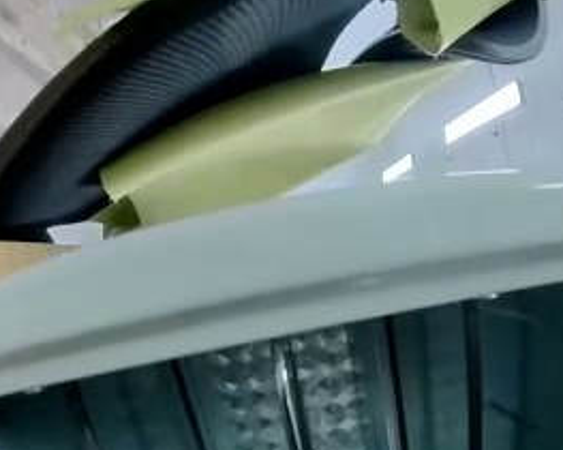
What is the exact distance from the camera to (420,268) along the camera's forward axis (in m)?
0.060

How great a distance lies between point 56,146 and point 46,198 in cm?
7.9

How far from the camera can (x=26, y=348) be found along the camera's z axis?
0.194 ft

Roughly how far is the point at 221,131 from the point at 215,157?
3.9cm

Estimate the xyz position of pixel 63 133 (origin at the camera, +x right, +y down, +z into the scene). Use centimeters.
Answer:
(-11.8, -5.7, 17.1)

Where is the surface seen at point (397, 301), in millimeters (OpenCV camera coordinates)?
(29, 18, 77)

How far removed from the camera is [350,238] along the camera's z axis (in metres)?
0.059

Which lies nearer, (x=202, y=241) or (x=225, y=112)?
(x=202, y=241)

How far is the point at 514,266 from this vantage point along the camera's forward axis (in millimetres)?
69

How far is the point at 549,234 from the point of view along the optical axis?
61mm

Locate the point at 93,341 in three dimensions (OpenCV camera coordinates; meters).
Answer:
(-0.041, 0.022, 0.062)

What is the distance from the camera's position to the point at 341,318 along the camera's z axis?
3.08 inches

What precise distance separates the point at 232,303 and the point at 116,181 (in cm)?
25.5

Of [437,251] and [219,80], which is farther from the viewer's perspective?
[219,80]

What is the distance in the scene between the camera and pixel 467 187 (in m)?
0.061

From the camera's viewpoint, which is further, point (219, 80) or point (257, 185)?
point (257, 185)

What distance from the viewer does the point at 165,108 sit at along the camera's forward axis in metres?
0.234

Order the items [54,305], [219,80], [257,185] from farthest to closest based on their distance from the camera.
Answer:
[257,185] > [219,80] > [54,305]

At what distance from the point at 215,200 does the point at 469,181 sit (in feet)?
1.461

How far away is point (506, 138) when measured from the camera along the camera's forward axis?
117.76 inches

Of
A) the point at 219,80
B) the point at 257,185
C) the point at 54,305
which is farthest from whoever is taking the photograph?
the point at 257,185

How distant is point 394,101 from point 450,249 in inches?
13.78
